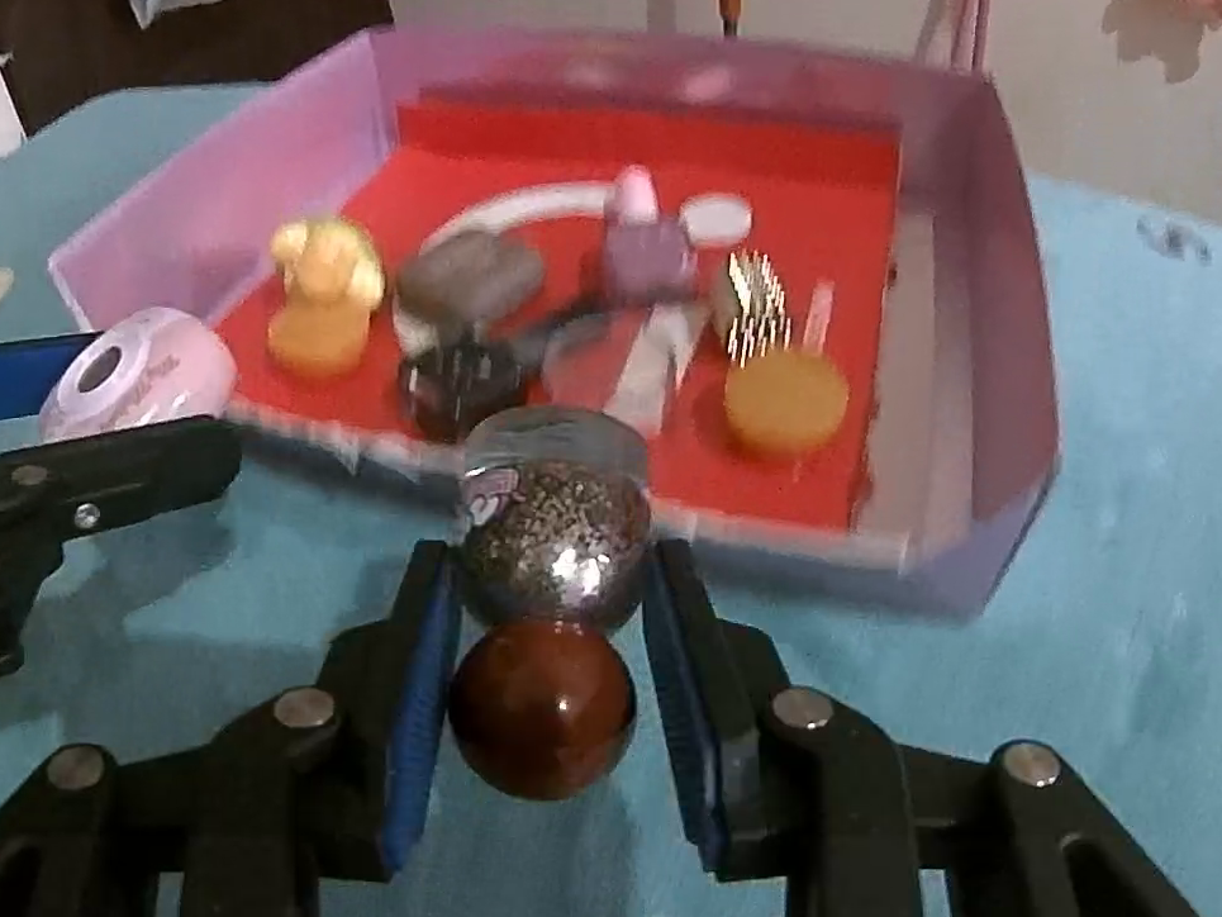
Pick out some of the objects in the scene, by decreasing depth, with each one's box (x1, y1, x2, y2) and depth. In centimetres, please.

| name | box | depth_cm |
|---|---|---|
| purple toy figurine | [602, 166, 696, 305] | 28.2 |
| yellow toy figurine | [267, 217, 386, 381] | 27.5 |
| gold hair claw clip | [713, 251, 793, 365] | 24.6 |
| pink box | [49, 28, 1059, 618] | 22.2 |

